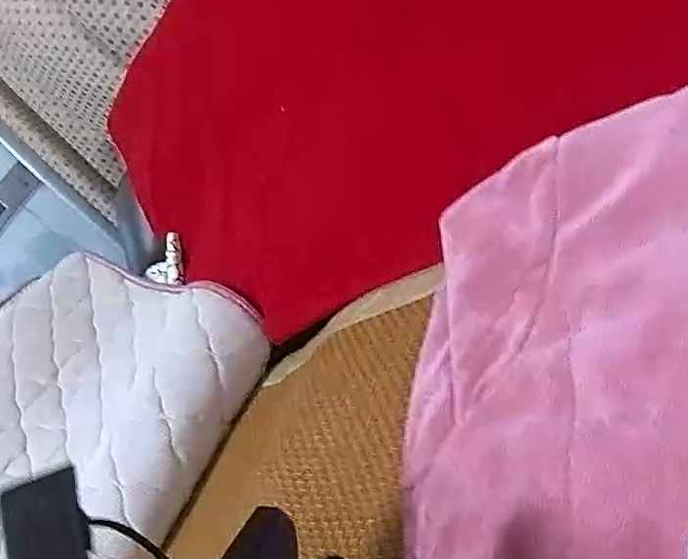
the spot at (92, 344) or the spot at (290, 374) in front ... The spot at (290, 374)
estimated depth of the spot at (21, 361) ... 0.911 meters
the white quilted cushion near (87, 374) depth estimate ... 0.875 meters
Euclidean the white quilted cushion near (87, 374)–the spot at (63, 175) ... 0.659 meters
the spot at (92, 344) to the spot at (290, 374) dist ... 0.445 meters
